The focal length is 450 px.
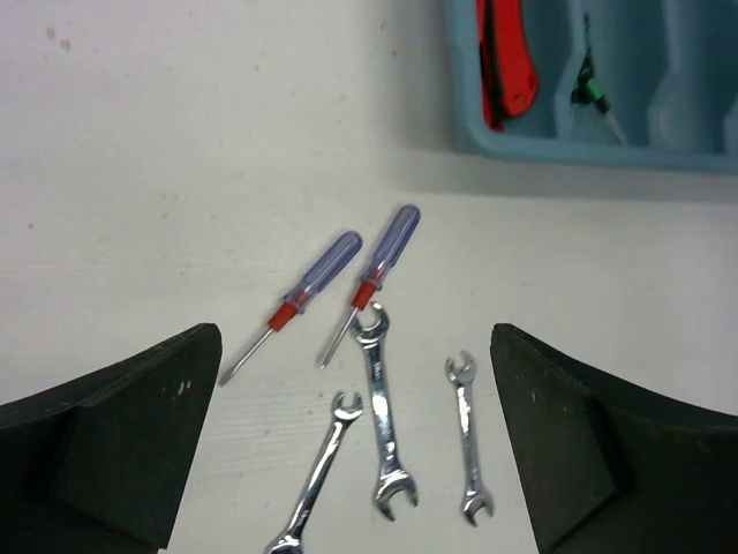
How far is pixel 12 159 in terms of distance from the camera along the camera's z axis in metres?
0.301

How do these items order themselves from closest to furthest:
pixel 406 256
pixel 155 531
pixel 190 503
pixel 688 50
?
pixel 155 531
pixel 190 503
pixel 406 256
pixel 688 50

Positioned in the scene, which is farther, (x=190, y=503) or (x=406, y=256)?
(x=406, y=256)

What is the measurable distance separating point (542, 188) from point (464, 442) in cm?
26.3

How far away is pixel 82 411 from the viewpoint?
3.11 inches

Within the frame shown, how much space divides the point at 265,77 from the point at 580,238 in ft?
1.141

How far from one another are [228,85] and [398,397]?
11.48 inches

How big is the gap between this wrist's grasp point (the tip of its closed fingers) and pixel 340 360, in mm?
231

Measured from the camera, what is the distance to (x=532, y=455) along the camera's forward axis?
0.112 meters

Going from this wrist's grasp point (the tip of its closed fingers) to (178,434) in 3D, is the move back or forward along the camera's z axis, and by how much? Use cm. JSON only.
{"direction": "back", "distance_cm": 3.2}

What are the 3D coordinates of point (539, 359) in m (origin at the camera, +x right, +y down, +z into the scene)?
(0.040, 0.018, 0.108)

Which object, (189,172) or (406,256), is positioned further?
(406,256)

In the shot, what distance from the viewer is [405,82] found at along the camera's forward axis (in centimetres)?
41.0

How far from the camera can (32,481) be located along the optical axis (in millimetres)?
68

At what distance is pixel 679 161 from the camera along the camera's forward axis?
15.79 inches

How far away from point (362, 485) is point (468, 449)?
0.342 ft

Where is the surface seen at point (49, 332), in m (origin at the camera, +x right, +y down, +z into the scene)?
(-0.220, 0.034, 0.303)

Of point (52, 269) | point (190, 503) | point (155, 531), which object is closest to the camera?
point (155, 531)

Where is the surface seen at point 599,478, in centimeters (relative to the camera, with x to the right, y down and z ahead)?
(4.1, 3.5, 8.0)

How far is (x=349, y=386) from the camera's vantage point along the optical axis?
0.376 meters

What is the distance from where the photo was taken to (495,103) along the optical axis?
0.410m

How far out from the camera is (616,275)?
49.0 cm

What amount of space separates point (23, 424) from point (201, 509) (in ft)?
1.015

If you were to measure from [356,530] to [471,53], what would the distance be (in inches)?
15.14

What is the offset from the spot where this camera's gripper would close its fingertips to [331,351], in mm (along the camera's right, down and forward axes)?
(-27, 39, 217)

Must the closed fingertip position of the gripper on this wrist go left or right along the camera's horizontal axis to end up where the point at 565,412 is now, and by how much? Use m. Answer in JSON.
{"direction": "right", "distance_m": 0.046}
